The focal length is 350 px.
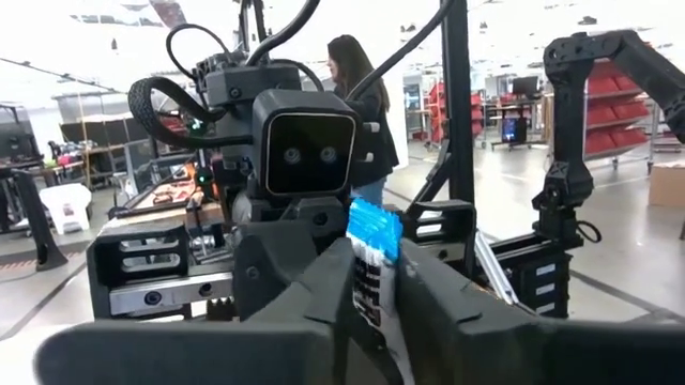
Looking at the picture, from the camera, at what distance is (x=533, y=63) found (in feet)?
15.953

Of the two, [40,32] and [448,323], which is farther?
[40,32]

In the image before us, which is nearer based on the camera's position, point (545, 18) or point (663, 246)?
point (663, 246)

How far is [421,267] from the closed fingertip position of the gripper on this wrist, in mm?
29

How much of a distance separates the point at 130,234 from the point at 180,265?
0.99 inches

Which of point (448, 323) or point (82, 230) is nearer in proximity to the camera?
point (448, 323)

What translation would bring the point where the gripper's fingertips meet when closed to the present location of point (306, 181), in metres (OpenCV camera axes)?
(-0.030, -0.026, 0.071)

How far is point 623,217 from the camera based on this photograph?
2990 mm

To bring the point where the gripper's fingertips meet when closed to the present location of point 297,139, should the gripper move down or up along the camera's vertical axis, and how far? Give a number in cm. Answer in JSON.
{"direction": "up", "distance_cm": 4.6}

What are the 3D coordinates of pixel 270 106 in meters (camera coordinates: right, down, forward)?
(-0.035, -0.042, 0.164)

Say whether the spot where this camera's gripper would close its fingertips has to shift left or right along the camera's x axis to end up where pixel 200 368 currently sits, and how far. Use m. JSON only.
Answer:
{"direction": "left", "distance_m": 0.025}

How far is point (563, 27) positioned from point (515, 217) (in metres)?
3.040

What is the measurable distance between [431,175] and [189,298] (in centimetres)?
50.8

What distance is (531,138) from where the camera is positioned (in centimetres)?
510.9

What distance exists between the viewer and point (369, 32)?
4582 millimetres

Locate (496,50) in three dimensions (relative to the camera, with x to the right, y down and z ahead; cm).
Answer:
(220.9, -211.5, 502.6)

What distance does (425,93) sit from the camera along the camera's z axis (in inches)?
195.72

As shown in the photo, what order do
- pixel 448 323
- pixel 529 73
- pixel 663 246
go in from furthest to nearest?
1. pixel 529 73
2. pixel 663 246
3. pixel 448 323

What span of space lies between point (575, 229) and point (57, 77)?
18.003ft

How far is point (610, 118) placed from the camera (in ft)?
12.977

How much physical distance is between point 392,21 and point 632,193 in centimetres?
347.0

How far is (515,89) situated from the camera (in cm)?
494.2

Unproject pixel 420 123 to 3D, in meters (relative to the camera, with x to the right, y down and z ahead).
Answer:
(1.098, -1.051, 5.058)

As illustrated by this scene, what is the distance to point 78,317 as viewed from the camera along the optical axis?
2.387m

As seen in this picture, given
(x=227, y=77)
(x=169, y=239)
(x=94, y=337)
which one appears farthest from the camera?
(x=227, y=77)

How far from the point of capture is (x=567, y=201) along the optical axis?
68.3 centimetres

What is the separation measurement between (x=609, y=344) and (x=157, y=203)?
1.860 metres
